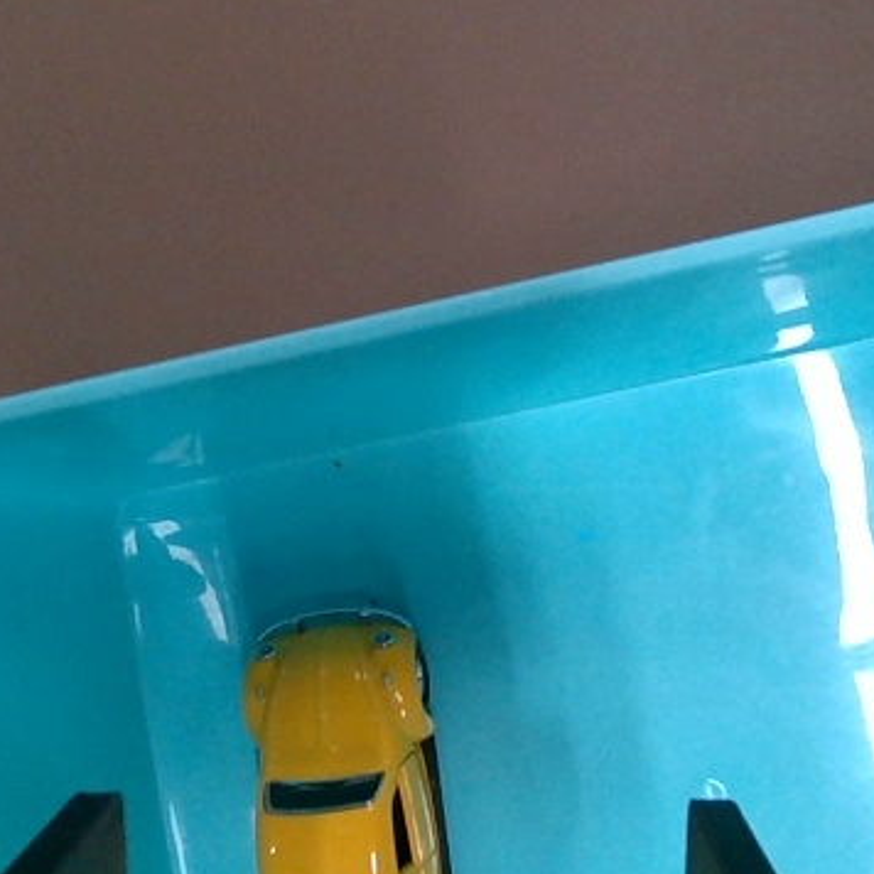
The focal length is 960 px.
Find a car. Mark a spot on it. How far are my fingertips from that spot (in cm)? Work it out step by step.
Where the fingertips would meet: pixel (409, 817), depth ≈ 16.4 cm
Car: pixel (352, 811), depth ≈ 21.3 cm
Forward = object depth - fingertip depth = 21.3 - 16.4 = 4.9 cm
Right of the fingertips ≈ -1.6 cm
Down from the fingertips ≈ 1.7 cm
Straight-line distance = √(forward² + right² + down²) = √(4.9² + (-1.6)² + 1.7²) = 5.4 cm
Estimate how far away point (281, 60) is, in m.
0.261
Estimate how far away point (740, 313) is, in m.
0.180
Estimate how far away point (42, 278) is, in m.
0.267
